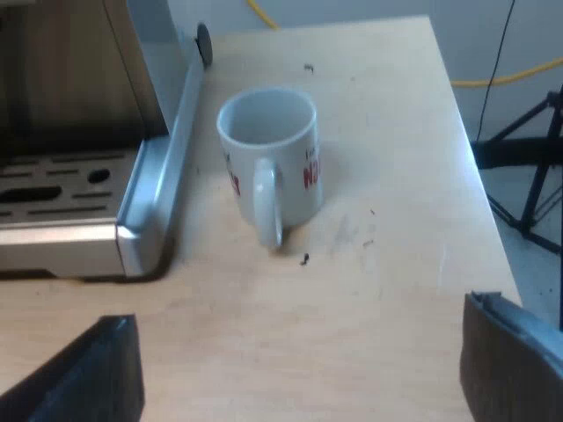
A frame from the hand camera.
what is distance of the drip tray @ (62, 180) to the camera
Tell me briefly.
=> The depth is 46.2 cm.
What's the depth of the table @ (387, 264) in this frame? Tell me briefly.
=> Somewhere near 44.3 cm.
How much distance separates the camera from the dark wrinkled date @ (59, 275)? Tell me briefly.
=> I'd need a view that shows the dark wrinkled date, and this one doesn't.
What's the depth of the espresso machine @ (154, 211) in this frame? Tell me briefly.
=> Maybe 44.0 cm.
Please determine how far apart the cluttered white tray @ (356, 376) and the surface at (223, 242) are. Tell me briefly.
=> I don't see any cluttered white tray in this image.
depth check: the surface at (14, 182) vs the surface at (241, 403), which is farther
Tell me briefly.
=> The more distant is the surface at (14, 182).
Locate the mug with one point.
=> (268, 163)
